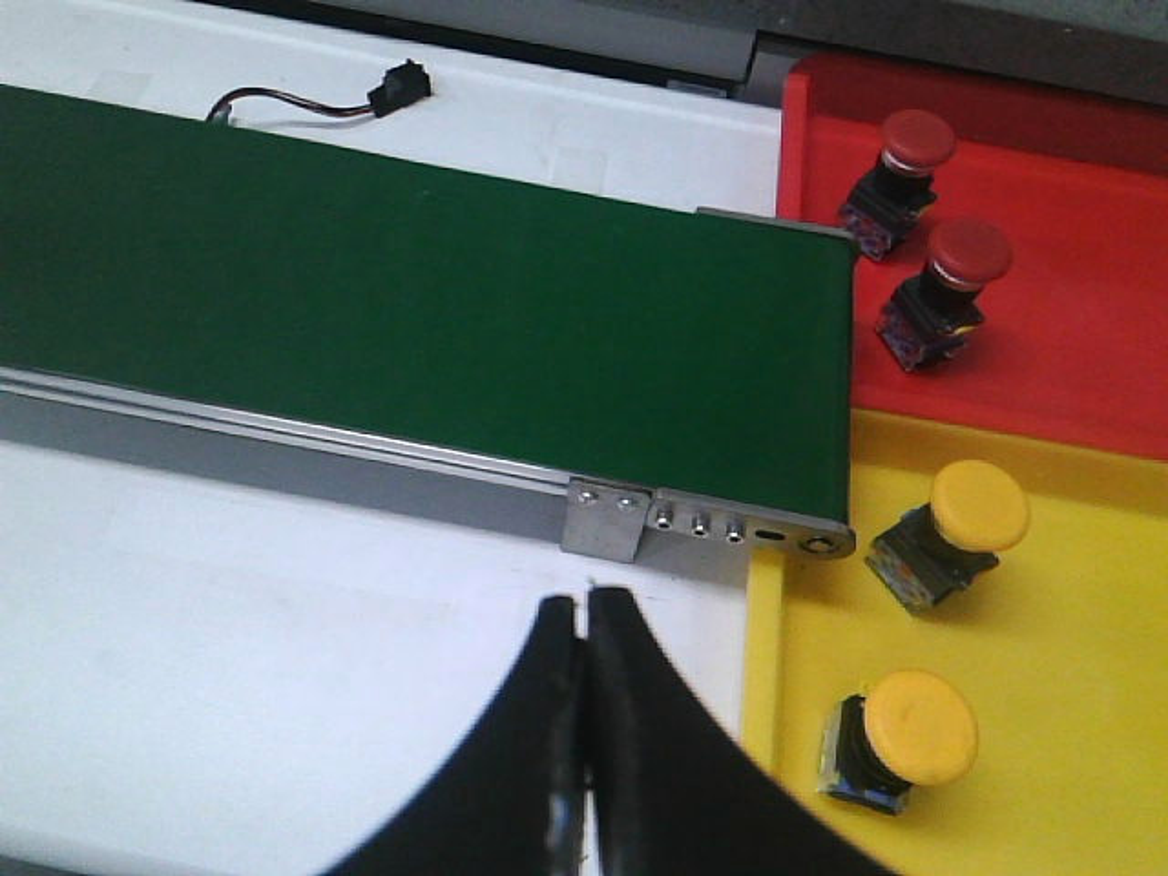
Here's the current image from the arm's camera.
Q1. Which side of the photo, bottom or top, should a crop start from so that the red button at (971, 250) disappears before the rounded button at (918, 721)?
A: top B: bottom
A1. A

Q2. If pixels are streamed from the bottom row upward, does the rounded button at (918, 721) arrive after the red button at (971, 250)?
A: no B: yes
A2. A

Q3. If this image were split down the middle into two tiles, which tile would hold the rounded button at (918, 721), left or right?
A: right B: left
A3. A

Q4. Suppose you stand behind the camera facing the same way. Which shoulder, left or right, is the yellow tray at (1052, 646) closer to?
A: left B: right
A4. B

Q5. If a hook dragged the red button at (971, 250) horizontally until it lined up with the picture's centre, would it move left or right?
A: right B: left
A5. B

